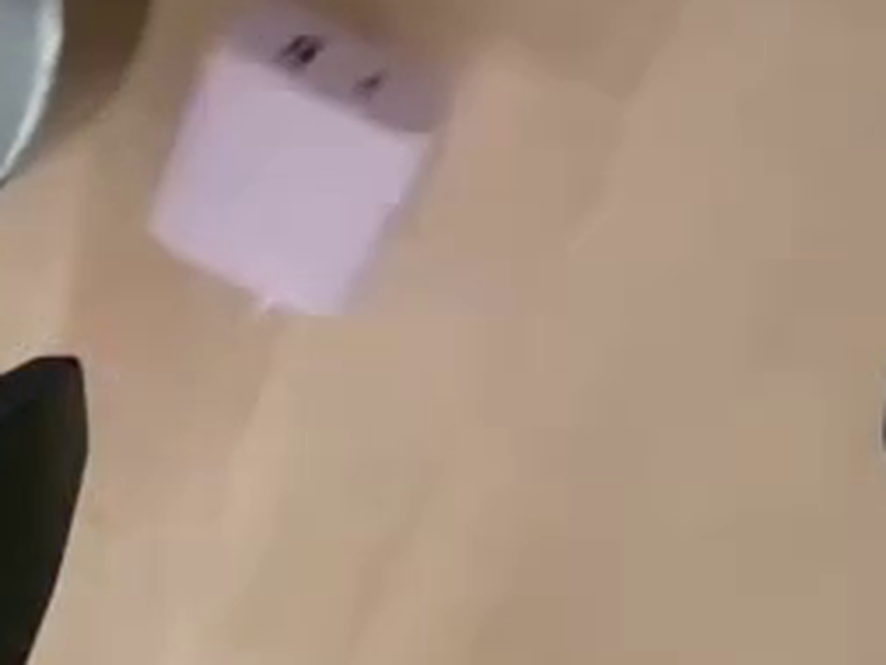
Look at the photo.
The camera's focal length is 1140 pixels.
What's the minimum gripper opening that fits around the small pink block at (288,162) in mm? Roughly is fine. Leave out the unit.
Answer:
41
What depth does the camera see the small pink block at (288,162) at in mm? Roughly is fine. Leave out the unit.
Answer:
196
